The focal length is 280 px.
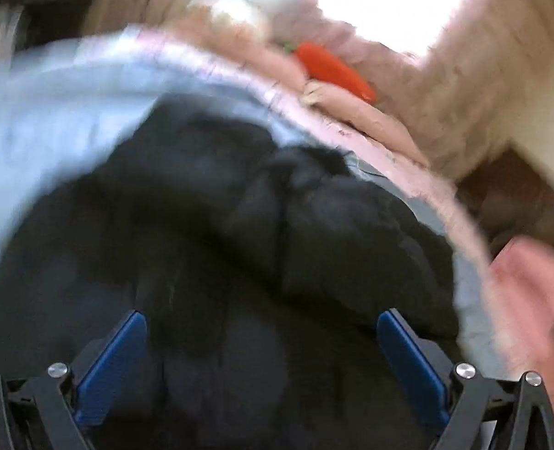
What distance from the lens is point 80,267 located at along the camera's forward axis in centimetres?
16.3

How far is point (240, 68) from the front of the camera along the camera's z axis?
0.998 m

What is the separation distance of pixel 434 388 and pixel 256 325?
0.505 ft

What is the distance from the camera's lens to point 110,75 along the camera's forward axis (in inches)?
18.25

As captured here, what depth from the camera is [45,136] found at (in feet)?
0.889

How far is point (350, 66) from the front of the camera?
4.341ft

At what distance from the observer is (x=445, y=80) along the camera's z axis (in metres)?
1.273

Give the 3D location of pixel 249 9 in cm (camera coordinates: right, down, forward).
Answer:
(-12.8, -115.4, 117.7)

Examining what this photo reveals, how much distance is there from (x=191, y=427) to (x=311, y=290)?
134mm

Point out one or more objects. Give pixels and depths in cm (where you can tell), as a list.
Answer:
- large black puffy jacket [242,251]
- orange carrot-shaped cushion [334,73]: 123.3 cm

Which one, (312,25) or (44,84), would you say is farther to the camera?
(312,25)

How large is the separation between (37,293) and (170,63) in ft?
2.254

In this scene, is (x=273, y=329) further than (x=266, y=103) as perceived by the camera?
No

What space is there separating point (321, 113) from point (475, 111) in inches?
45.14

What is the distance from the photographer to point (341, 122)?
108.9cm

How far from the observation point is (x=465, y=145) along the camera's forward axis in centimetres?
146.2

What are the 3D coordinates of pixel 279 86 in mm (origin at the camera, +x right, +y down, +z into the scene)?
(16, -569, 1064)

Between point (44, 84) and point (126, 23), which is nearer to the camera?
point (44, 84)
